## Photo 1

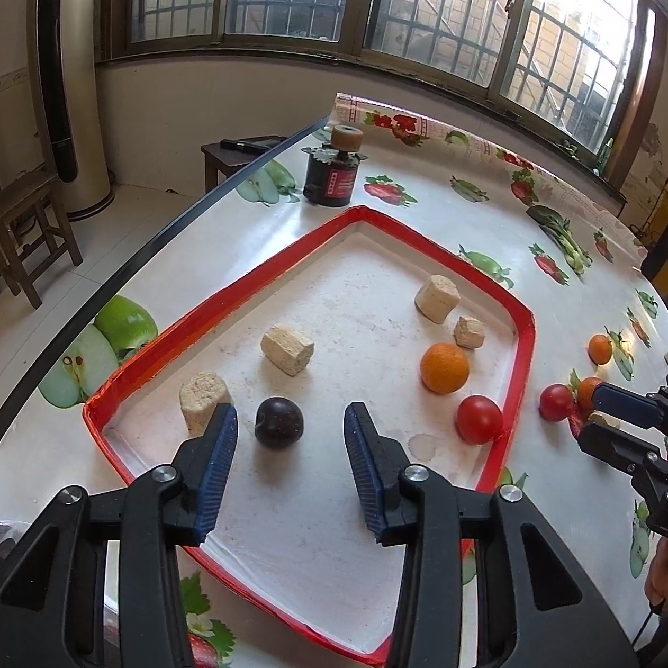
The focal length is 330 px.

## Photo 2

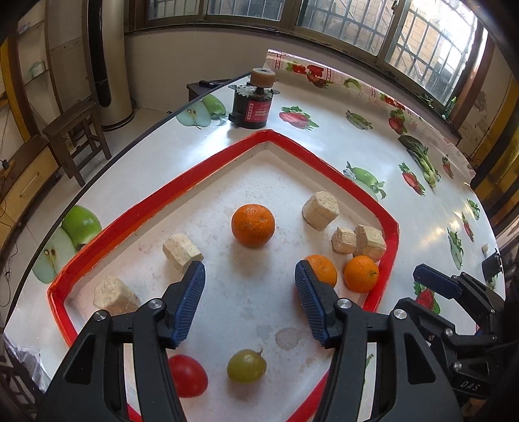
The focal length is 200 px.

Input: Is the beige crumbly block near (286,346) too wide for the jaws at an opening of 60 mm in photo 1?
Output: No.
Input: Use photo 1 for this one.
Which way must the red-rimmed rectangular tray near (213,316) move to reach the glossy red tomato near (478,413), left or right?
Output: Right.
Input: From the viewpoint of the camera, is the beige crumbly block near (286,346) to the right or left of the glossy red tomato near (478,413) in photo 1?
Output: Left.
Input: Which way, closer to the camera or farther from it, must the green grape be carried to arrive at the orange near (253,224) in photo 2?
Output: Farther.
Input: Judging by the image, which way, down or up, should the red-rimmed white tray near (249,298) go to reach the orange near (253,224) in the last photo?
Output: Up.
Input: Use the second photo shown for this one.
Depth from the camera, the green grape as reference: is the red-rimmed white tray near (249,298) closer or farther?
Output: Farther.
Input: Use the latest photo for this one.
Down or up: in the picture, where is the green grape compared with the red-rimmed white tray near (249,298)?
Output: Down.
